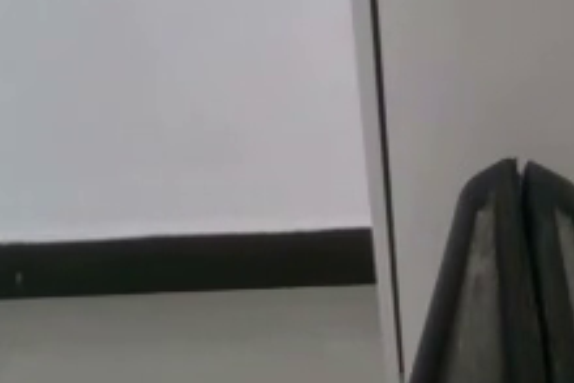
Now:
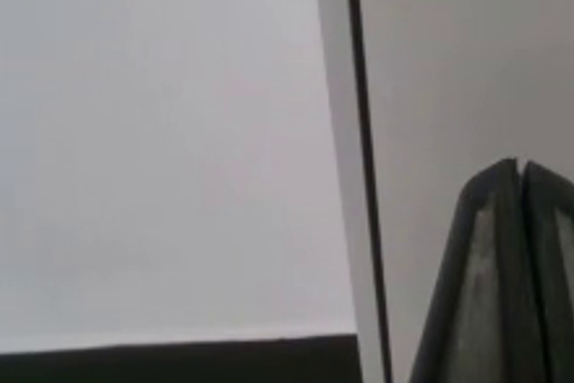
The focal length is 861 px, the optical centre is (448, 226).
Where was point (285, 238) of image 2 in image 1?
[304, 136]
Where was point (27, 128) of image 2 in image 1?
[91, 33]
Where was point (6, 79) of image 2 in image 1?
out of view
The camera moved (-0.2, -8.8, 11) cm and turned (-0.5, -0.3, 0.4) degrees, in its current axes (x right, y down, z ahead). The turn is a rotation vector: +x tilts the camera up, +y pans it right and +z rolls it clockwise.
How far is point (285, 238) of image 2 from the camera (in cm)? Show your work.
In image 1: (304, 136)
Lens distortion: small
Without the rotation = (304, 136) rotated by (0.5, 0.3, -0.4) degrees = (308, 129)
Parallax in y = 129 - 238 = -109 px
Pixels from centre = 129 - 226 = -97 px
Depth = (focal length * move down - pixels from centre * move ahead) / parallax = (861 * (-8.8) - (-97) * 11) / (-109) = (-7576.8 - (-1067)) / (-109) = -6509.8 / (-109) = 59.7 cm
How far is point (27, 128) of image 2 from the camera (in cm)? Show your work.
In image 1: (91, 33)
Lens distortion: small
Without the rotation = (91, 33) rotated by (0.5, 0.3, -0.4) degrees = (94, 28)
Parallax in y = 28 - 128 = -100 px
Pixels from centre = 28 - 226 = -198 px
Depth = (focal length * move down - pixels from centre * move ahead) / parallax = (861 * (-8.8) - (-198) * 11) / (-100) = (-7576.8 - (-2178)) / (-100) = -5398.8 / (-100) = 54.0 cm
